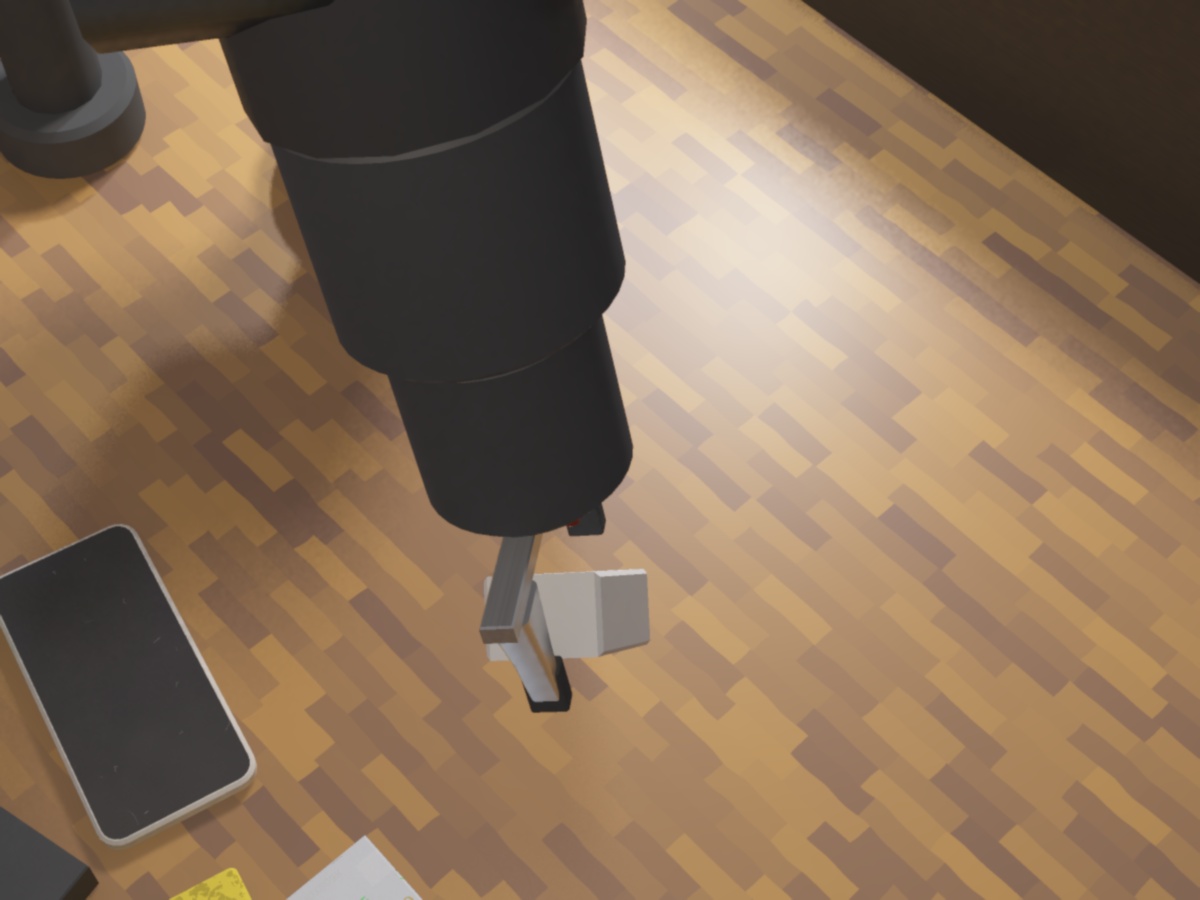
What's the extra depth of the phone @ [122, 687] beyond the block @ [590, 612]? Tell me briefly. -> 31.2cm.
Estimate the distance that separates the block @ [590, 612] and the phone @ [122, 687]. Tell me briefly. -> That's roughly 37.8cm.
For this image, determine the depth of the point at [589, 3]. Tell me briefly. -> Looks like 105.0cm.
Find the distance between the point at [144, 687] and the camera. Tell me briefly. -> It's 80.2cm away.
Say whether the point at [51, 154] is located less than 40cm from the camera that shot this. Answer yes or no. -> No
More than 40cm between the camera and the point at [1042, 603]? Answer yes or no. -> Yes
